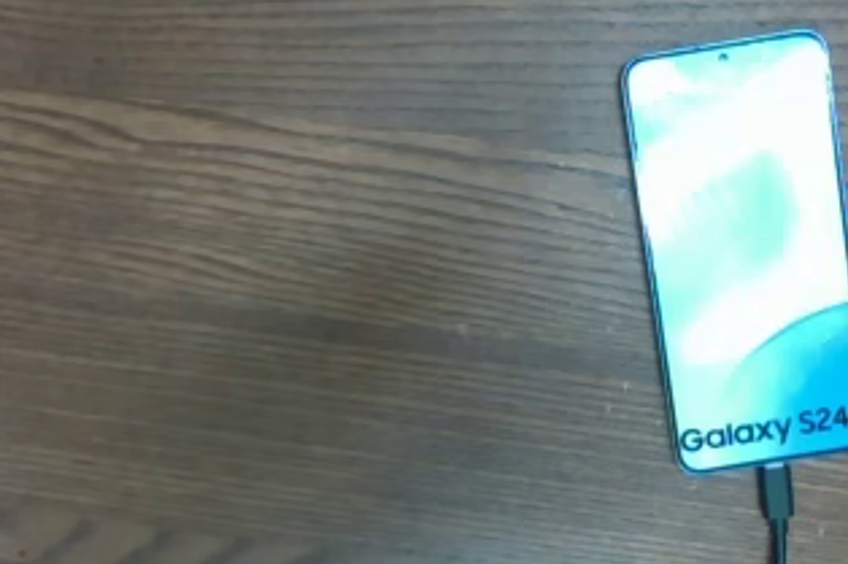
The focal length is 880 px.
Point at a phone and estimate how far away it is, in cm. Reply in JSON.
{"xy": [730, 103], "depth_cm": 31.9}
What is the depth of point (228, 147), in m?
0.328
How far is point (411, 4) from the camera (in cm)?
32.2
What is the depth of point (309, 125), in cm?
32.7
